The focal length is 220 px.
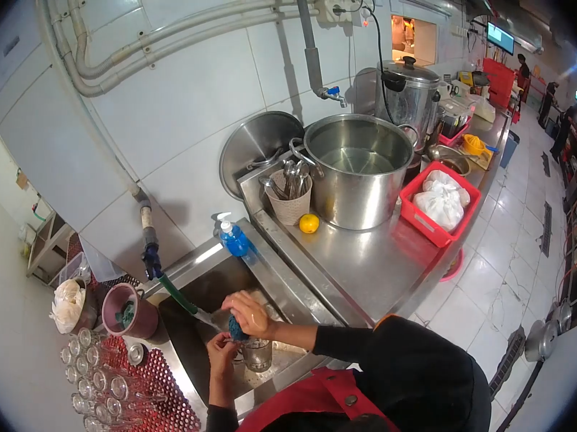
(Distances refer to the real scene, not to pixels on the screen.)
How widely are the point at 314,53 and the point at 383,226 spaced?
559 mm

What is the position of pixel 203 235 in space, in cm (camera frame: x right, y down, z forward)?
(-29.0, 6.8, 72.6)

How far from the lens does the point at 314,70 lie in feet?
1.495

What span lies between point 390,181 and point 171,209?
0.638 m

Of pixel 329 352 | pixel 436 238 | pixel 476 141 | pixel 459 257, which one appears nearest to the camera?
pixel 329 352

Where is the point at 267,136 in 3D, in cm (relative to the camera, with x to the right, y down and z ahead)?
(-6.3, -24.9, 66.0)

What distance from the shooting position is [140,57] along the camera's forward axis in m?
0.296

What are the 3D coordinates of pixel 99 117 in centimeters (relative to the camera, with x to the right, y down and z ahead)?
(-41.0, -21.7, 31.8)

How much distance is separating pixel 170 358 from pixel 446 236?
0.898 m

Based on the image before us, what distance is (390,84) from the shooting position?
1.823ft

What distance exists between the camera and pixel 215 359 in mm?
381

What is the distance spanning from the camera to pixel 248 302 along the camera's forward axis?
0.428m

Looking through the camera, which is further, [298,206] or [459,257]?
[459,257]

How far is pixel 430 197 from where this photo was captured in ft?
1.988

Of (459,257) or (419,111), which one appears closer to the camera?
(419,111)

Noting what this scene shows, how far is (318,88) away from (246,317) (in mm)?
556

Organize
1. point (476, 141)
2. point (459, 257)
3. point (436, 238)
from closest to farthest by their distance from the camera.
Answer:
point (436, 238)
point (476, 141)
point (459, 257)

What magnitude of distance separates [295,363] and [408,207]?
557mm

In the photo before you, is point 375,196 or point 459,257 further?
point 459,257

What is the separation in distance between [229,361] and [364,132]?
101.6 centimetres

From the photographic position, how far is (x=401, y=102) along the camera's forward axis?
57.6cm

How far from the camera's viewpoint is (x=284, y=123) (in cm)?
65.1

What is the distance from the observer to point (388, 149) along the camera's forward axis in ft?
2.433
